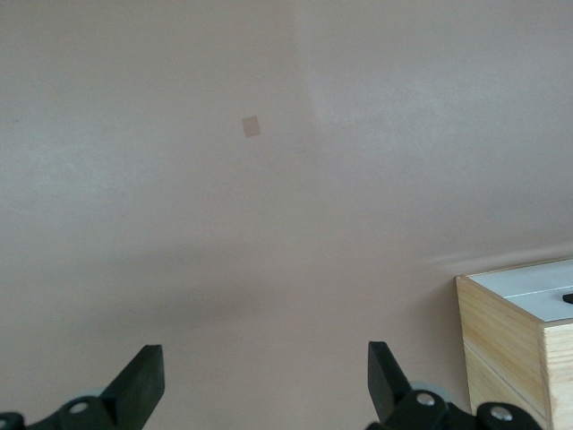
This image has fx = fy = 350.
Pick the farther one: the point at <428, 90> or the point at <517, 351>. point at <428, 90>
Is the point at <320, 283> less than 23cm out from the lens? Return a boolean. False
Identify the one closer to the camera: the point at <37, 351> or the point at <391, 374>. point at <391, 374>
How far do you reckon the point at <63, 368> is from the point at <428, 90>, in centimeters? 77.3
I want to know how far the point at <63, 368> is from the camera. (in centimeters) 60.3
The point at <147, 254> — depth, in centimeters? 57.7
